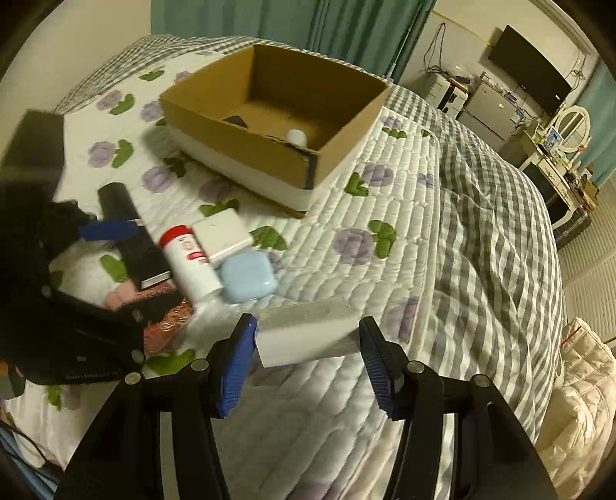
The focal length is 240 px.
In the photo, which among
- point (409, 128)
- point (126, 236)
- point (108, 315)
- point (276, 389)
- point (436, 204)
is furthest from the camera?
point (409, 128)

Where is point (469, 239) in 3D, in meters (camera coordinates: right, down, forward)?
(0.175, -0.013, 0.216)

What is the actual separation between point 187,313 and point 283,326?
5.02 inches

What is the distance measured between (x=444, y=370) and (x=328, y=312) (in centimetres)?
9.5

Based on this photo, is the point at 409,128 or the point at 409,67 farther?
the point at 409,67

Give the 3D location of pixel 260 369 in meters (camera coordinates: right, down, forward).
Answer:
(-0.033, 0.082, 0.147)

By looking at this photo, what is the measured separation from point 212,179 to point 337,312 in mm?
247

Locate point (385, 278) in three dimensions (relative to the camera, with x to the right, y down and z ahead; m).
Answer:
(0.069, 0.025, 0.204)

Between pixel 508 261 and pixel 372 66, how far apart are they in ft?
7.250

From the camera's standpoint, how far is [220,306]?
212 mm

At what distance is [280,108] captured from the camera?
343 mm

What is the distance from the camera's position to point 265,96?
0.342 metres

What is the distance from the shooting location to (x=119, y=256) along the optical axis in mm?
179

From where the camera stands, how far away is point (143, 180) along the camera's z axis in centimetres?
24.3

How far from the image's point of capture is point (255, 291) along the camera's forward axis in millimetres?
210

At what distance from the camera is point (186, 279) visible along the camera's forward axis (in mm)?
193

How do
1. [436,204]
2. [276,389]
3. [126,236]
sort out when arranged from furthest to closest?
[436,204] → [126,236] → [276,389]

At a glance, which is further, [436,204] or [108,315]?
[436,204]

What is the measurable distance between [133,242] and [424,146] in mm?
429

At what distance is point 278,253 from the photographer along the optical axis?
0.251m

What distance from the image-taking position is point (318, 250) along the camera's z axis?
0.803 ft
